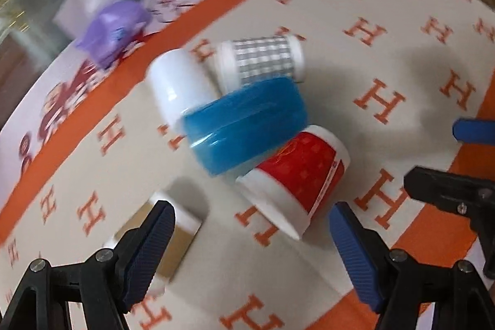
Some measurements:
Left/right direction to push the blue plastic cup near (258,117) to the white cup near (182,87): left.
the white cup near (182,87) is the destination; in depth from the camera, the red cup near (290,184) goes farther
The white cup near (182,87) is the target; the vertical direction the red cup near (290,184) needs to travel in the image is up.
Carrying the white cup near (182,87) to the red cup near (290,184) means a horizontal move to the right in the frame.
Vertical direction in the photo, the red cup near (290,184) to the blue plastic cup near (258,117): up.
